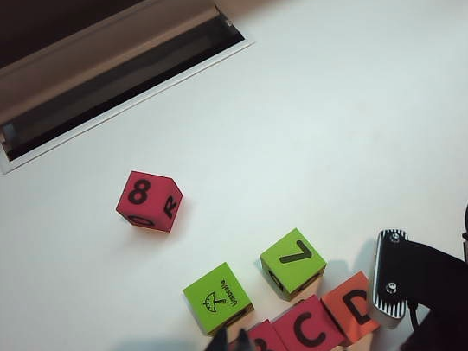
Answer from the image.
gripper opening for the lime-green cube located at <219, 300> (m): 0.05
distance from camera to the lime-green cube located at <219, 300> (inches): 15
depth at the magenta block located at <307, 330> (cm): 38
